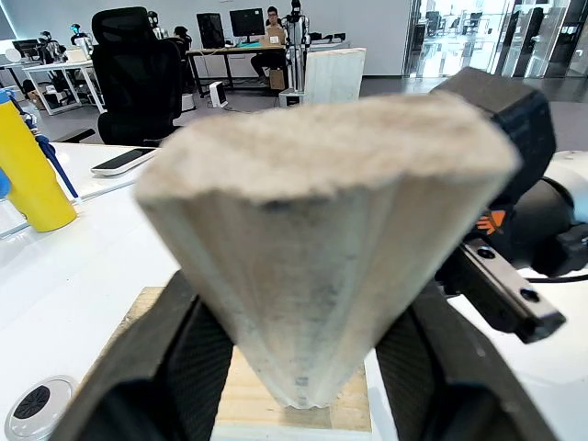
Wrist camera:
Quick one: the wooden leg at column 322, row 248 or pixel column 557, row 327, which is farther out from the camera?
pixel column 557, row 327
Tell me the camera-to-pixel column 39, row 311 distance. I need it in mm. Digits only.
309
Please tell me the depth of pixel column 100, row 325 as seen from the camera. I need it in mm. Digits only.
292
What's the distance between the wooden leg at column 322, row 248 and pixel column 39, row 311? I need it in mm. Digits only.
402
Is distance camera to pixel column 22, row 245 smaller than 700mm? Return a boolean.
true
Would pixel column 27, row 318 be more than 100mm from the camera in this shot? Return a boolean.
true
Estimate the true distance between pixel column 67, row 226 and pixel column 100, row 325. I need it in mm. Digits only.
252
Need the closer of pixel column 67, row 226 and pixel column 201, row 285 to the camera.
pixel column 201, row 285
